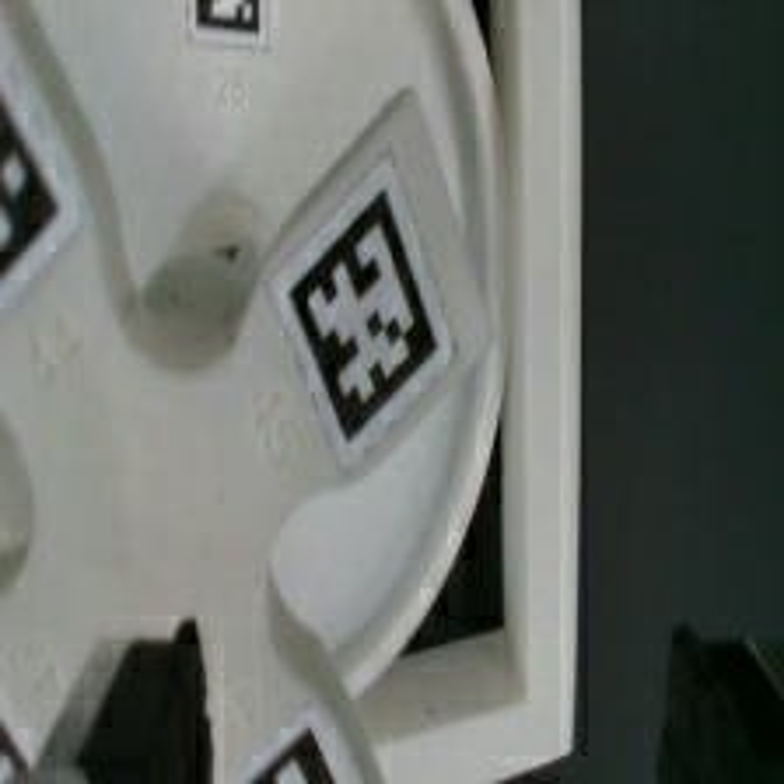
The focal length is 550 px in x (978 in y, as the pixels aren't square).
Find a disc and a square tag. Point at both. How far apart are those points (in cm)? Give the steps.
Disc: pixel (246, 141), depth ≈ 19.7 cm
Square tag: pixel (362, 316), depth ≈ 10.0 cm
Offset across the image ≈ 6.3 cm
Depth offset = 19.7 - 10.0 = 9.7 cm
Distance = √(offset across the image² + depth offset²) = √(6.3² + 9.7²) = 11.6 cm
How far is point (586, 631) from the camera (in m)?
0.259
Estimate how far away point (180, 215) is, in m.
0.199
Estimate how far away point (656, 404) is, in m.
0.243
